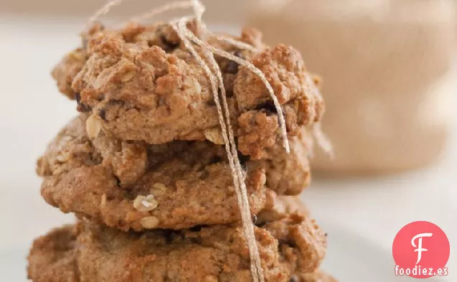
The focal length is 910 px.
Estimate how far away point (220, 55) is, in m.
0.238
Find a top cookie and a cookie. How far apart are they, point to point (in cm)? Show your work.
Top cookie: pixel (182, 88), depth ≈ 22.6 cm
Cookie: pixel (149, 181), depth ≈ 23.6 cm
Gap in the image plane ≈ 2.5 cm
Depth gap = 23.6 - 22.6 = 1.0 cm
Straight-line distance = sqrt(gap in the image plane^2 + depth gap^2) = sqrt(2.5^2 + 1.0^2) = 2.7 cm
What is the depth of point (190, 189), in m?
0.233
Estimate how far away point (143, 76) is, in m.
0.226
